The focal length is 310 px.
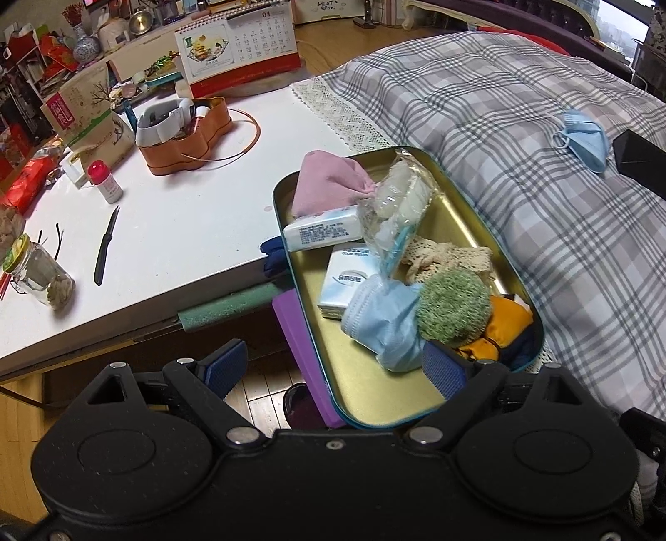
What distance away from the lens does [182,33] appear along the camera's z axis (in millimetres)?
424

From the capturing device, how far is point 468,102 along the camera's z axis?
1.126ft

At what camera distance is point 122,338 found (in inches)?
14.17

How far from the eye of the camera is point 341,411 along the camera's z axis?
0.694ft

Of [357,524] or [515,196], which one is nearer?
[357,524]

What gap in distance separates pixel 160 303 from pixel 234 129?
13.34 inches

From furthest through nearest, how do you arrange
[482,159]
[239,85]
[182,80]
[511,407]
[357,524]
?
[182,80]
[239,85]
[482,159]
[511,407]
[357,524]

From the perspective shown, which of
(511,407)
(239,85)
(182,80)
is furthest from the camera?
(182,80)

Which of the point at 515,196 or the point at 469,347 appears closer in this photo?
the point at 469,347

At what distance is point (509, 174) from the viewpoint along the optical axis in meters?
0.28

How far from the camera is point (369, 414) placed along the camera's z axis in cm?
23.5

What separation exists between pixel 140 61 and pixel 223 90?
187.5cm

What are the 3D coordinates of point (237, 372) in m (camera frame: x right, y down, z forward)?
(-0.042, 0.043, 0.123)

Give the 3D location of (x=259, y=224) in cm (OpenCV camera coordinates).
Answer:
(-9.3, -5.7, 37.1)

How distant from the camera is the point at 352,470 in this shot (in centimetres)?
5.1

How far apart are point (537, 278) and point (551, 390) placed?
218 mm

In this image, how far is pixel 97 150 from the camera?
0.43m

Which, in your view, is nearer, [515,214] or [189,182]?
[515,214]

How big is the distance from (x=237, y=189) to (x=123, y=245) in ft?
0.62

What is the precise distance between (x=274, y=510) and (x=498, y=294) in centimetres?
29.5

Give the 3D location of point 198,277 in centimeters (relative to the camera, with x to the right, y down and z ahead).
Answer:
(-16.0, 0.7, 33.6)

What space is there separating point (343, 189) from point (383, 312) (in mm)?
147

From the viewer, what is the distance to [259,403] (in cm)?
51.9
